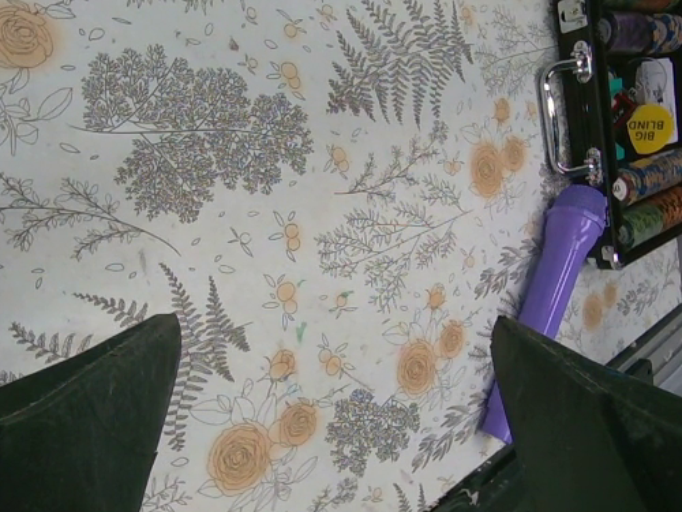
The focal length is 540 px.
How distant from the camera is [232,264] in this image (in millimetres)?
300

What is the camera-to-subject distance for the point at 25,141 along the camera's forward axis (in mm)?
237

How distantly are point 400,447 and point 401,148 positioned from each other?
0.700 ft

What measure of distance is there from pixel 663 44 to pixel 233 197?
509 millimetres

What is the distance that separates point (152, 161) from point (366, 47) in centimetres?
16.9

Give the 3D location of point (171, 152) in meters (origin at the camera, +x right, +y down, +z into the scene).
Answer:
(-0.088, -0.054, 0.278)

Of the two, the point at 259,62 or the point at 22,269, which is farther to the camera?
the point at 259,62

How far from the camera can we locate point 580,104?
0.492 metres

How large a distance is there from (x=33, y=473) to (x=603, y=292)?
58.5 cm

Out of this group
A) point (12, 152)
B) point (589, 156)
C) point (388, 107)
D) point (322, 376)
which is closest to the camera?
point (12, 152)

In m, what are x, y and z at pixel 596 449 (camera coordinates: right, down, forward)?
(0.043, 0.033, 0.089)

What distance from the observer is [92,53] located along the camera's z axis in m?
0.254

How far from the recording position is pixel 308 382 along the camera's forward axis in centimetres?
33.2

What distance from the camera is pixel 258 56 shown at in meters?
0.309

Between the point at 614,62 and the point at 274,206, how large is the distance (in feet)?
1.321

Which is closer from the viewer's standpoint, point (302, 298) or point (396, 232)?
point (302, 298)

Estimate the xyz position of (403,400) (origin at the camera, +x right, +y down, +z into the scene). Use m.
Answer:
(0.045, 0.104, 0.384)

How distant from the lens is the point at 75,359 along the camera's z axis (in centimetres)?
10.6

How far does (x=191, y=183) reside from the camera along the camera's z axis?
0.285 metres

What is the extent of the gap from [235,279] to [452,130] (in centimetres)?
21.3

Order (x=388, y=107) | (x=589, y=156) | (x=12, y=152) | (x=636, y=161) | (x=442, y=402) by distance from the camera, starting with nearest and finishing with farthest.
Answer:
(x=12, y=152)
(x=388, y=107)
(x=442, y=402)
(x=589, y=156)
(x=636, y=161)

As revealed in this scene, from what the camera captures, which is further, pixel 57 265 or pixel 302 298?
pixel 302 298

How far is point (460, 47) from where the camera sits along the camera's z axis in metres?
0.417
